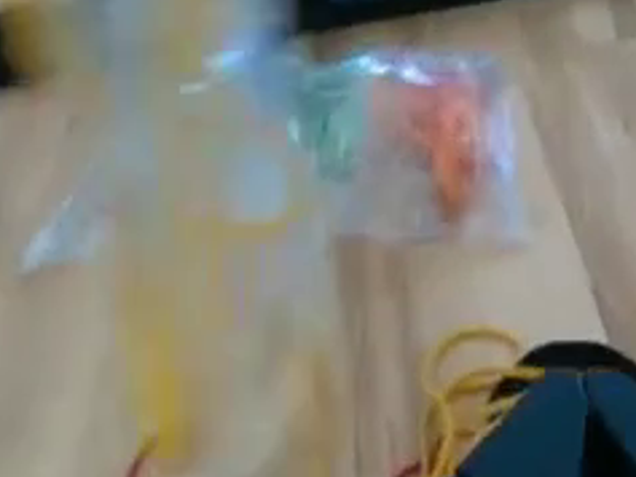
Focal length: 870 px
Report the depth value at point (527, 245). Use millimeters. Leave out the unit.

383

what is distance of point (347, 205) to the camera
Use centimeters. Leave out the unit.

41.8

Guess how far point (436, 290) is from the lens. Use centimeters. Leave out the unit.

37.6

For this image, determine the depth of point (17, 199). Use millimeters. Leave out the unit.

510

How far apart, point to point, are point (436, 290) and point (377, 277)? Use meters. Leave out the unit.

0.030

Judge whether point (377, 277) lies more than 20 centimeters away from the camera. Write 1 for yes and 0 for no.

1

